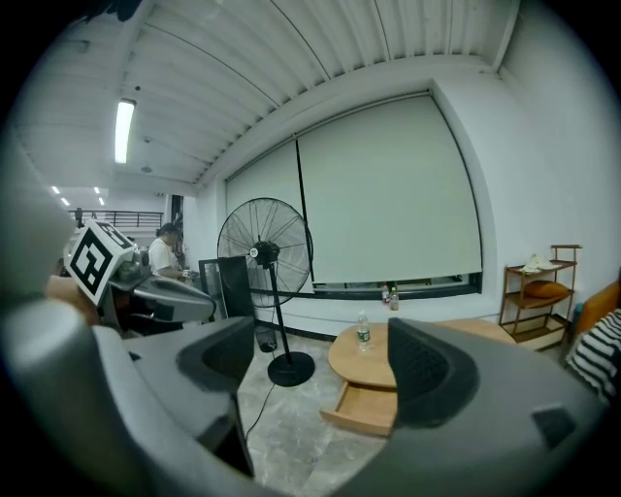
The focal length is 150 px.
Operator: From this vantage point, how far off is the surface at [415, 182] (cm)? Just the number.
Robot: 115.5
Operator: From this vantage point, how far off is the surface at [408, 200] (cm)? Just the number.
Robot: 120.0
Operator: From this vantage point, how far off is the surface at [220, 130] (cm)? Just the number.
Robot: 169.0
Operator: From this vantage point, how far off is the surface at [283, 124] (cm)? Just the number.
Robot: 158.1
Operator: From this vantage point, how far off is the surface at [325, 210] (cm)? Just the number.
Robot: 160.4
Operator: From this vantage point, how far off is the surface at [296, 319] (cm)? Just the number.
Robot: 163.7
